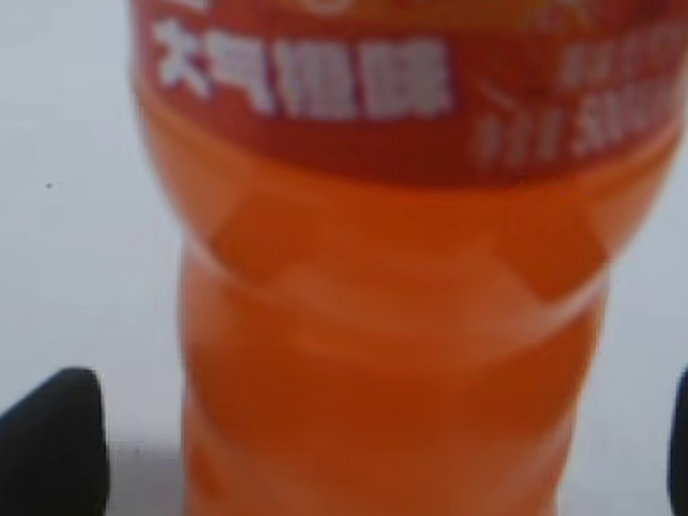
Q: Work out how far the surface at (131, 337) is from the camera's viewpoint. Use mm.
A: 192 millimetres.
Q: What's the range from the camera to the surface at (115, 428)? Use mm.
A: 174 millimetres.
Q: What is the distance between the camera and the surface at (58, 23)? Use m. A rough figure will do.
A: 0.30 metres.
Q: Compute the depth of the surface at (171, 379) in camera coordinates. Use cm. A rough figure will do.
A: 18 centimetres.
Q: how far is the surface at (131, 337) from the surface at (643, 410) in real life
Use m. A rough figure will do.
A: 0.11 metres.
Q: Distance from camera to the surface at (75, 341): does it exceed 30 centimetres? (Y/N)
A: N.
